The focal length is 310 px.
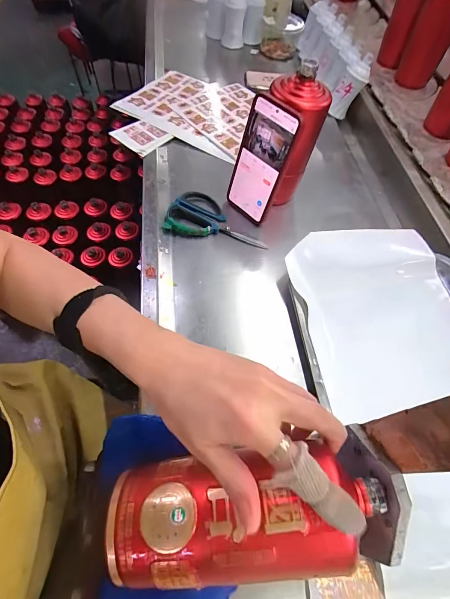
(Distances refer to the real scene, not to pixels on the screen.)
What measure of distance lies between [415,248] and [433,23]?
59.7 centimetres

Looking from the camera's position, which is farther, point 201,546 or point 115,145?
point 115,145

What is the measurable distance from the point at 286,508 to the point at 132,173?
1.204m

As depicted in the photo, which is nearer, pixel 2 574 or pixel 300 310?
pixel 2 574

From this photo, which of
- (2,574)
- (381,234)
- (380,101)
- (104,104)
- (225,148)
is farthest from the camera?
(104,104)

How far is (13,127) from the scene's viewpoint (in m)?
1.264

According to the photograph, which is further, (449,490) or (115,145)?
(115,145)

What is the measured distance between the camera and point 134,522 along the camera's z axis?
0.212 metres

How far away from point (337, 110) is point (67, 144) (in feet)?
3.358

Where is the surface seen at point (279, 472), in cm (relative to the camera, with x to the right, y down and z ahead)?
(3.3, 10.5, 18.9)

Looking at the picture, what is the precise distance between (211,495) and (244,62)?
3.502 ft

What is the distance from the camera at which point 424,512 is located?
0.325m

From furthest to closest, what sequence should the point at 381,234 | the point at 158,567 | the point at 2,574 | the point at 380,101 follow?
the point at 380,101
the point at 381,234
the point at 158,567
the point at 2,574

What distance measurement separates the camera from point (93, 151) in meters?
1.217

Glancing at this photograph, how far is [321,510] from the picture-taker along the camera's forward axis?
0.189 m

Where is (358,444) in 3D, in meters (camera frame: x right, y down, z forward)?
(0.113, 0.123, 0.265)

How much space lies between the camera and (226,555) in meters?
0.199

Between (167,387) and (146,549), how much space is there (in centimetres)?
10.2

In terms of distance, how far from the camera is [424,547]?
31.3cm

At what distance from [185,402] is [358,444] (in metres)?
0.156

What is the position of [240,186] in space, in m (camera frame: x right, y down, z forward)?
(0.025, -0.182, 0.501)

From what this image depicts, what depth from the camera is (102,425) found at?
45.0cm

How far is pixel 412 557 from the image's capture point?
30.9cm
